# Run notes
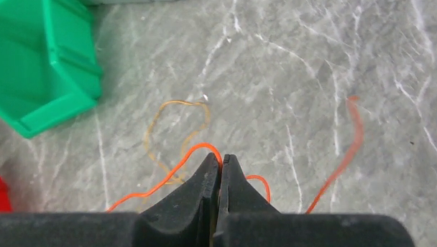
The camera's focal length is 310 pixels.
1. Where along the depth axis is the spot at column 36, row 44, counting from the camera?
480 millimetres
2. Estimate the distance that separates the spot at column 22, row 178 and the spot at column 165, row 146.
236 millimetres
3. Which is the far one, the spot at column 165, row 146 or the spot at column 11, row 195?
the spot at column 11, row 195
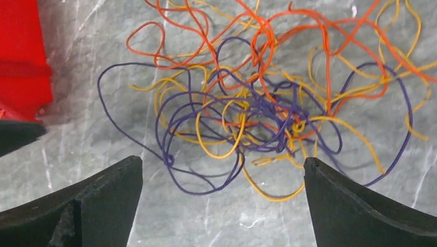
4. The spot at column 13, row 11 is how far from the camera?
315 millimetres
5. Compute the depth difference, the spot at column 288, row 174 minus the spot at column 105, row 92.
-67 millimetres
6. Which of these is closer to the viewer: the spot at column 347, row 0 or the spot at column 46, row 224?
the spot at column 46, row 224
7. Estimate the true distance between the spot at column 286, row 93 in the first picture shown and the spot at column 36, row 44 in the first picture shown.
390 millimetres
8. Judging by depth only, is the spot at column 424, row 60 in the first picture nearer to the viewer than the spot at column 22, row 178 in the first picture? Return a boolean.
true
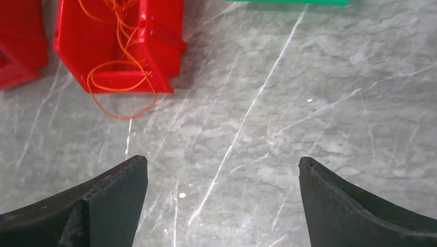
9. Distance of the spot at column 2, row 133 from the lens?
489 millimetres
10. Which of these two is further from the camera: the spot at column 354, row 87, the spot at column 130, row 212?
the spot at column 354, row 87
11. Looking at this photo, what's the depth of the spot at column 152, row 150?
371 millimetres
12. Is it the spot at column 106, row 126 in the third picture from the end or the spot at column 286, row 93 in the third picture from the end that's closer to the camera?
the spot at column 286, row 93 in the third picture from the end
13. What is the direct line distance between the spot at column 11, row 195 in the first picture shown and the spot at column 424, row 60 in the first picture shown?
537 millimetres
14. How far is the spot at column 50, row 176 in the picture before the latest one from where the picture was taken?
359 millimetres
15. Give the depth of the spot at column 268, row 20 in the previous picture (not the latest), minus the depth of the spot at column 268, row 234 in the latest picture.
-65 millimetres
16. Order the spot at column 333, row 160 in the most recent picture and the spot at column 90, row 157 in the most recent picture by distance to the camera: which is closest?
the spot at column 333, row 160 in the most recent picture
